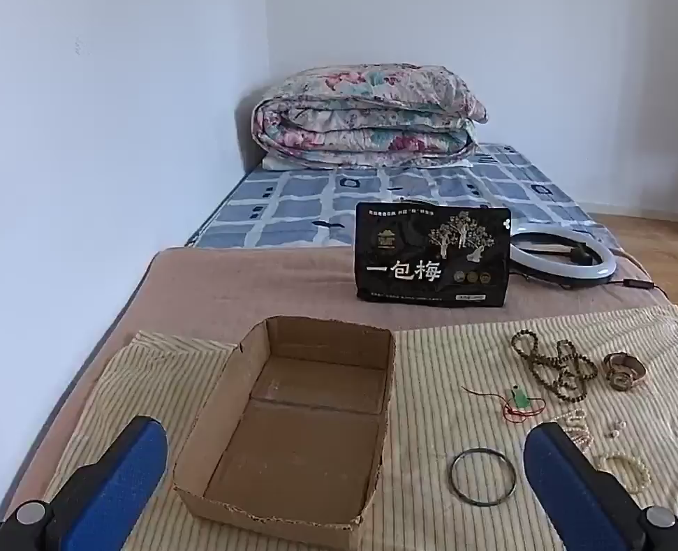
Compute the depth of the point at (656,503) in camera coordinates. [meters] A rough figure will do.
0.31
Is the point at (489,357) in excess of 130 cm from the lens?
No.
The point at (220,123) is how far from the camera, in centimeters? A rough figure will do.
112
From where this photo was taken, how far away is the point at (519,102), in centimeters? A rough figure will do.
164
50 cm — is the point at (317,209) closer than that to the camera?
No.
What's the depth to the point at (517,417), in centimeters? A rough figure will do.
44
